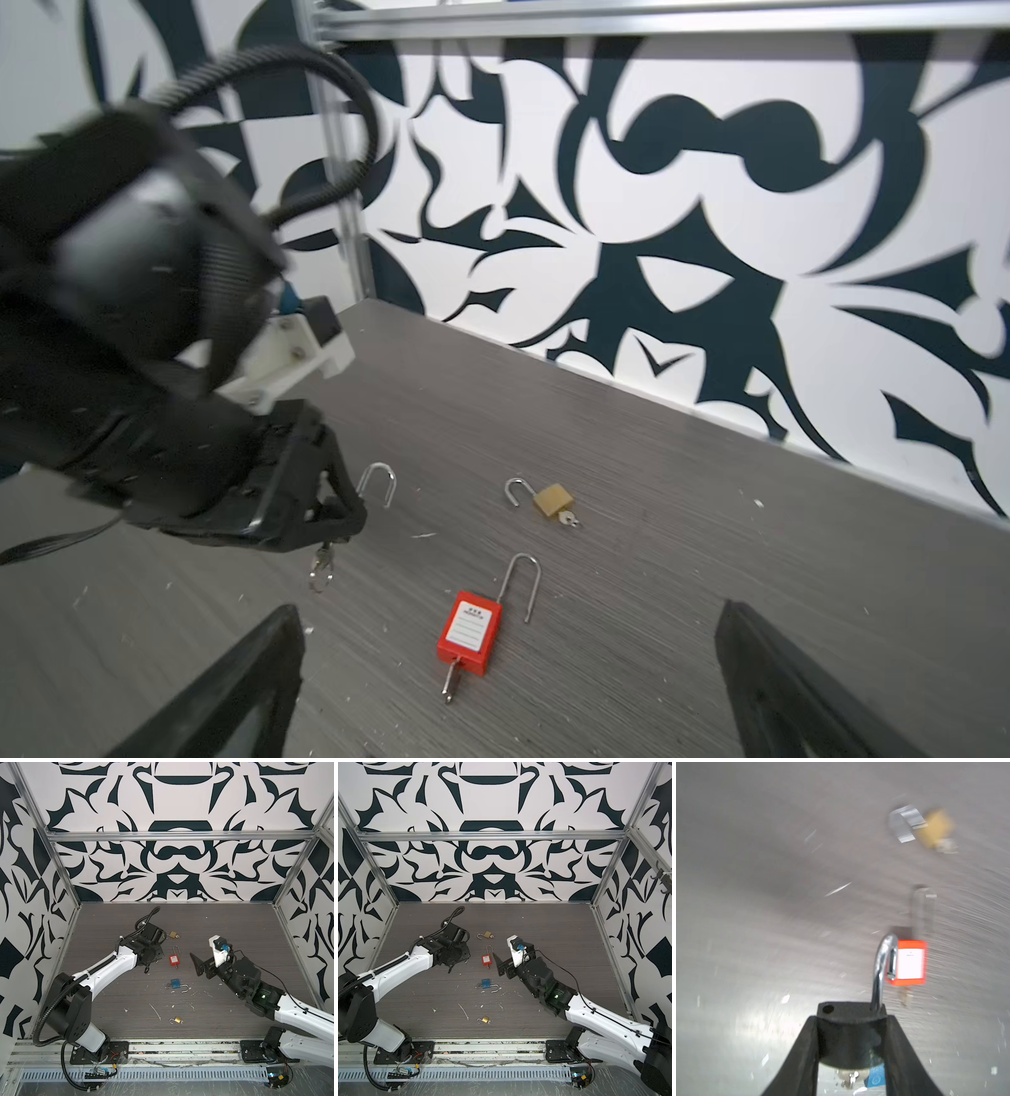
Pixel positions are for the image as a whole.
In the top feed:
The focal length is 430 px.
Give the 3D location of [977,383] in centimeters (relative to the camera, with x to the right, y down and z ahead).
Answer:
(49.9, 0.5, 43.6)

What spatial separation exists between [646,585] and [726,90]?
1.562 feet

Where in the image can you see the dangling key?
[322, 565]

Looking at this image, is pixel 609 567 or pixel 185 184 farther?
pixel 609 567

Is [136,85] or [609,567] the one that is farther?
[136,85]

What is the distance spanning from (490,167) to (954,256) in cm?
54.4

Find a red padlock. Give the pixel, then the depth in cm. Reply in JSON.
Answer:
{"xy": [469, 633], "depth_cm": 32.8}

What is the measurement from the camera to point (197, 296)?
145mm

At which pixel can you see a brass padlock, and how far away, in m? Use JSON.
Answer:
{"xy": [552, 499], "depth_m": 0.446}

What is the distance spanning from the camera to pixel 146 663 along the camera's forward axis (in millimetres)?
333

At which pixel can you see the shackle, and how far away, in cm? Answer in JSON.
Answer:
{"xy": [378, 483], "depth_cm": 47.6}

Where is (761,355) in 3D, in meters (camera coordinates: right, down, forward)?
(0.330, -0.028, 0.539)

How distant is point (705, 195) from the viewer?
1.635 ft

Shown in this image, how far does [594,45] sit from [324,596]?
24.01 inches

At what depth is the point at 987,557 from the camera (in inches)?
15.93

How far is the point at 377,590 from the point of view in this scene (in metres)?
0.377

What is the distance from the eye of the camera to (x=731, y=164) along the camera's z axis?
470 millimetres

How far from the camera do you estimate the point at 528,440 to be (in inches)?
20.90

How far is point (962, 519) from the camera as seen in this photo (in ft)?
1.443

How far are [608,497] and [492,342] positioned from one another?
13.28 inches

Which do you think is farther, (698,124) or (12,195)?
(698,124)
